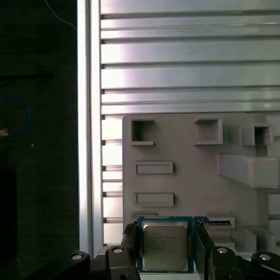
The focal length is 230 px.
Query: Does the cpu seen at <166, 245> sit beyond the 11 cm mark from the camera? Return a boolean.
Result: True
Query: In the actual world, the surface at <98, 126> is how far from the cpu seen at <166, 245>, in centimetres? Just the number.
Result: 25.1
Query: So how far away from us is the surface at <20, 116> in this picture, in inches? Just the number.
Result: 49.7
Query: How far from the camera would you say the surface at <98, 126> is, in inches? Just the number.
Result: 14.3
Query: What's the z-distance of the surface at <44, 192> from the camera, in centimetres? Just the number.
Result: 123.4
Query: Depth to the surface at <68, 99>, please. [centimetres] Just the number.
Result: 125.0
